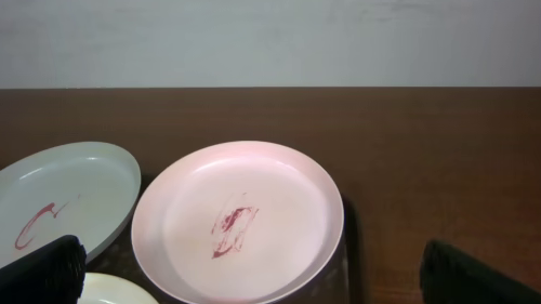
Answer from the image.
In the gripper's forward direction, the gap from the tips to the plate at (64, 193) measures 25 cm.
The horizontal offset in the image from the tool tip to the plate at (64, 193) is 21 cm to the left.
